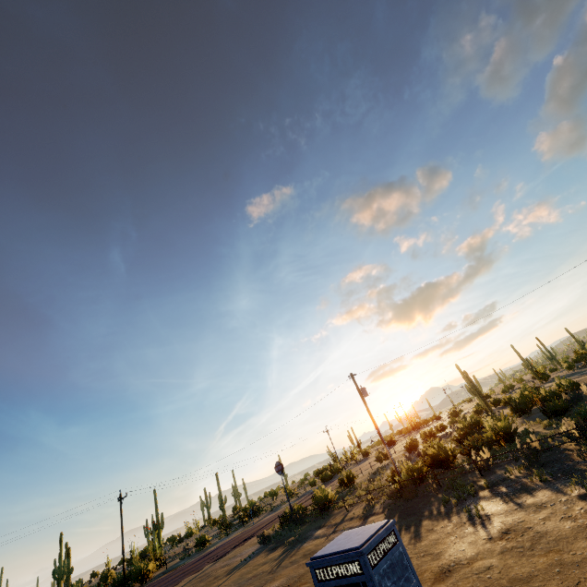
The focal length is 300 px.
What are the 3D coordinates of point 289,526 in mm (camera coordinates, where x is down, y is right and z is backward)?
(17514, -304, -21979)

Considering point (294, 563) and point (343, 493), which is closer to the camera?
point (294, 563)

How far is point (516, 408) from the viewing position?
2869 centimetres

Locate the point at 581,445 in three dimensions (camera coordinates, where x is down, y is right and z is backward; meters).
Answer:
(6.75, 12.71, -12.97)

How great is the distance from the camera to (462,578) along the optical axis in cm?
777

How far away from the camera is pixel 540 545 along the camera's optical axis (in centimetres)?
776

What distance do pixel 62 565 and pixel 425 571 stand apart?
173 ft

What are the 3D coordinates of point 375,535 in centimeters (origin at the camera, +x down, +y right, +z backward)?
(336, 113, -405)

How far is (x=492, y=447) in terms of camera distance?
20.3 meters

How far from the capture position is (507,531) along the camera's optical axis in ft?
30.1

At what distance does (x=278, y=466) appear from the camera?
1085 inches

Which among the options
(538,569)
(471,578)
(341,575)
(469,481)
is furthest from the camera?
(469,481)

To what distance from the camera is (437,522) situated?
1216cm

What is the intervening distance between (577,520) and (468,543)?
10.3ft

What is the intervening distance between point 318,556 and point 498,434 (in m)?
21.3

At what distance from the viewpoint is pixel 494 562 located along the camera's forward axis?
25.9 ft

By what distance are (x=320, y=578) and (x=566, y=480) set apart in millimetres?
12372

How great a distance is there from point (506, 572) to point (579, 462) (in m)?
8.04

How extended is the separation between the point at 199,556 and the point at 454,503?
97.2 ft

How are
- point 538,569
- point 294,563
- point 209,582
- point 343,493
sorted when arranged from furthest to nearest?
point 343,493, point 209,582, point 294,563, point 538,569

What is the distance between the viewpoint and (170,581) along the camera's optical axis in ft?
73.6

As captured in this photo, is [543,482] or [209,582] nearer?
[543,482]

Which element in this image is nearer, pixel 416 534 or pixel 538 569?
pixel 538 569
